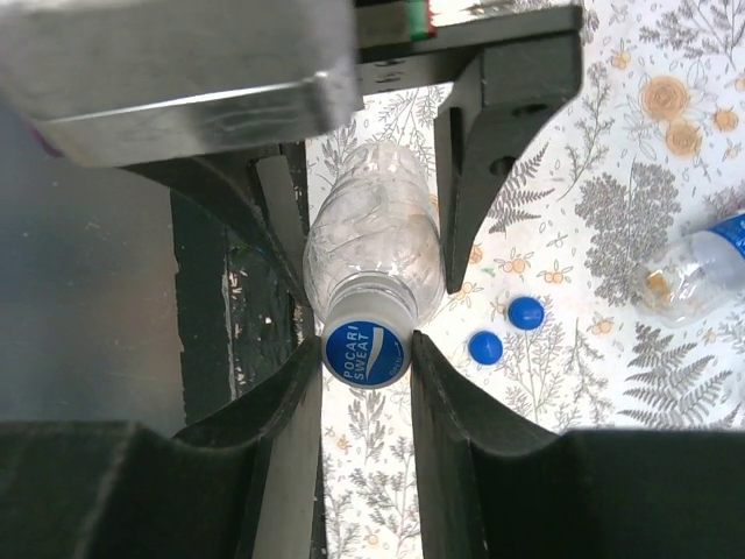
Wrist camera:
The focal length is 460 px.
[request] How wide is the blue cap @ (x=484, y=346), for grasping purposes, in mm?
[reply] 31
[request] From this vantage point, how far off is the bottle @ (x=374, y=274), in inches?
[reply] 6.4
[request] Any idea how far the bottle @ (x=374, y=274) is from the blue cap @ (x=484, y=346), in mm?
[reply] 280
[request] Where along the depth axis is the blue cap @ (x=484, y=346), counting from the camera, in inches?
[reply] 16.4
